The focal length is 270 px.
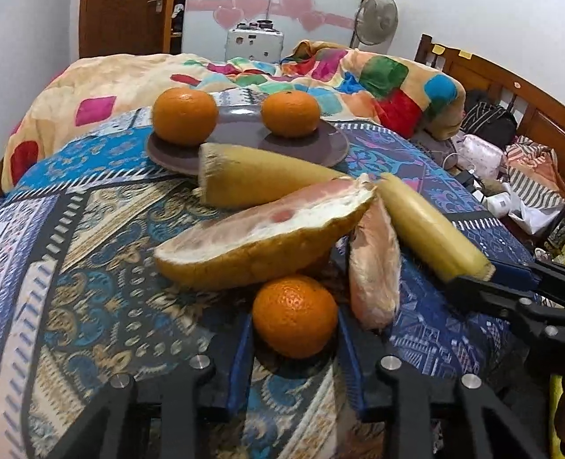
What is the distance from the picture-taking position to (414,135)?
68.2 cm

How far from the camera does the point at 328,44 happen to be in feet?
3.175

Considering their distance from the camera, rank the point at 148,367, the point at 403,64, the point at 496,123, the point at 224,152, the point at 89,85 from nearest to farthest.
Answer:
the point at 148,367, the point at 224,152, the point at 89,85, the point at 403,64, the point at 496,123

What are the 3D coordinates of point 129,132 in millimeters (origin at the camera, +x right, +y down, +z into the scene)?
(-179, -115, 268)

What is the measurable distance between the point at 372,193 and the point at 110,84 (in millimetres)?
679

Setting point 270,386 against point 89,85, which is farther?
point 89,85

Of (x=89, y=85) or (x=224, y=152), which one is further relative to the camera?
(x=89, y=85)

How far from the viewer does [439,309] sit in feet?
0.445

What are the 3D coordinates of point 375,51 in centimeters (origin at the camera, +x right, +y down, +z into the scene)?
(67.5, -135.8, 165.2)

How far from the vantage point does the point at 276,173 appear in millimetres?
143

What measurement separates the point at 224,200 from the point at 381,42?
205.5cm

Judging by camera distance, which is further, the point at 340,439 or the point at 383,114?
the point at 383,114

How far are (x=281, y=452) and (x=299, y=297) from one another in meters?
0.062

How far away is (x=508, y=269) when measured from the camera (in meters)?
0.135

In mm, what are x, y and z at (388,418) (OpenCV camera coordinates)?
(29, 52, 58)

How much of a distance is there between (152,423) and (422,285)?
0.163m

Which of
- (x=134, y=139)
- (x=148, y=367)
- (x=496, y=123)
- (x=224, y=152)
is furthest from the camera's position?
(x=496, y=123)

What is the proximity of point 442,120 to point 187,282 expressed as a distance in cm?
82.8

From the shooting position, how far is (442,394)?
0.194ft

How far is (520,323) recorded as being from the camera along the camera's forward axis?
8.9 centimetres

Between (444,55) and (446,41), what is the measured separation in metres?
0.113

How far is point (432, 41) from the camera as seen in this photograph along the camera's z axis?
1.219m

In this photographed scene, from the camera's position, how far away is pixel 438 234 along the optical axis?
0.494ft
